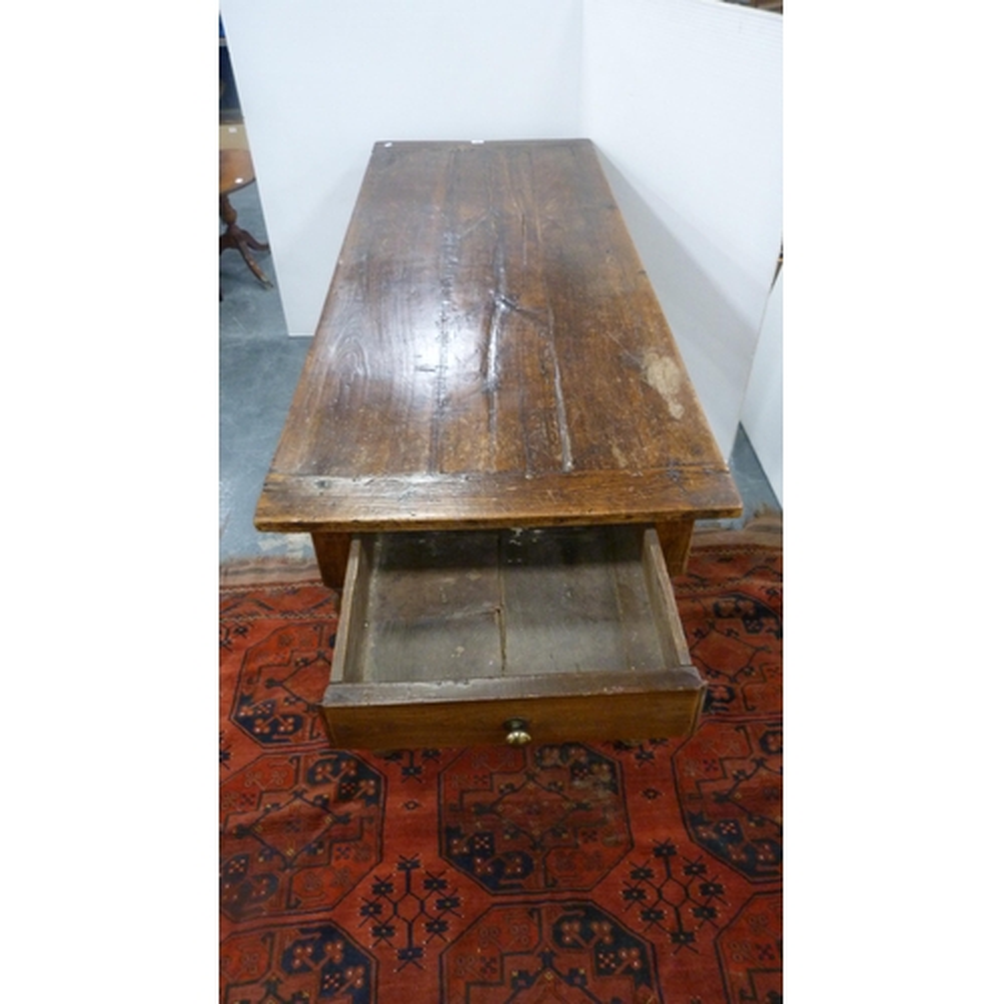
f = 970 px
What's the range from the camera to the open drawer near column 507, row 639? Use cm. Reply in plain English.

The distance from the camera to the open drawer near column 507, row 639 is 150 cm.

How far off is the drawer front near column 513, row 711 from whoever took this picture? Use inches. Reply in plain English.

The drawer front near column 513, row 711 sits 50 in from the camera.

